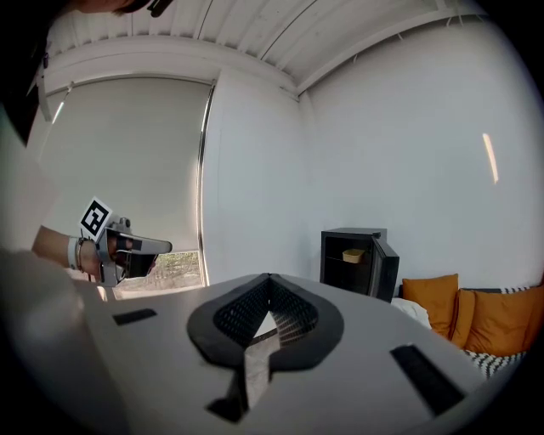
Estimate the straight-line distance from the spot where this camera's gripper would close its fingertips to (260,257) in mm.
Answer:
917

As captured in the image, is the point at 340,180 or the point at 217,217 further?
the point at 340,180

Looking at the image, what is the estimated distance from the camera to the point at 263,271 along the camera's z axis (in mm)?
975

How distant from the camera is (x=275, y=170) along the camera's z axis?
1.100 meters

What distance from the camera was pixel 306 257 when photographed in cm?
126.5

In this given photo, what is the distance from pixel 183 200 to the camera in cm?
85.8

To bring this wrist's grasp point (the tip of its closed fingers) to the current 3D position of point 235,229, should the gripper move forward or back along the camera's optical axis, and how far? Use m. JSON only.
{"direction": "forward", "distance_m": 0.767}

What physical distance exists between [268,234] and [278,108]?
52.78 inches

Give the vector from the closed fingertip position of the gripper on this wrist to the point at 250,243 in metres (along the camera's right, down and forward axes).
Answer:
(-0.154, 0.164, 0.826)

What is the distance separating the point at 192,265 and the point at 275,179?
41.60 inches

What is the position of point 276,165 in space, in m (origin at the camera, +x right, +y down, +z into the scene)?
(0.042, -0.440, 1.106)

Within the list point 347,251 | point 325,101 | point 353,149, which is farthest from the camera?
point 325,101

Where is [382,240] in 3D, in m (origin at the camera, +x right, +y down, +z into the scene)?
(0.475, 0.115, 0.448)

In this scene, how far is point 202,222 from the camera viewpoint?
75.5 centimetres

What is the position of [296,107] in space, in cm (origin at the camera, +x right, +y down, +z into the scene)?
(30.9, -136.1, 134.0)

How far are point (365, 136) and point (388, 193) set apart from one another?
1.727 feet

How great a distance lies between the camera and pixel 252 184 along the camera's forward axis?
3.180ft

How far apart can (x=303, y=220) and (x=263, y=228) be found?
47.5cm

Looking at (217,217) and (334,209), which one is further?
(334,209)

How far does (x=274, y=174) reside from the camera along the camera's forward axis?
1.091 m

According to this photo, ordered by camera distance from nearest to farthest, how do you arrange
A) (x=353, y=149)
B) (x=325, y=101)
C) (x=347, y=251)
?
(x=347, y=251) < (x=353, y=149) < (x=325, y=101)

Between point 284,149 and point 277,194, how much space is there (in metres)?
0.466

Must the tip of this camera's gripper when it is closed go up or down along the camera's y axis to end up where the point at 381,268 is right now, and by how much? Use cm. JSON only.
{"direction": "down", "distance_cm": 10.2}

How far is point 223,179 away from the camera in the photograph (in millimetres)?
844

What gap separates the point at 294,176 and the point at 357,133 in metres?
0.713

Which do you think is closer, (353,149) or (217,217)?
(217,217)

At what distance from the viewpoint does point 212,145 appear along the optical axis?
0.798 metres
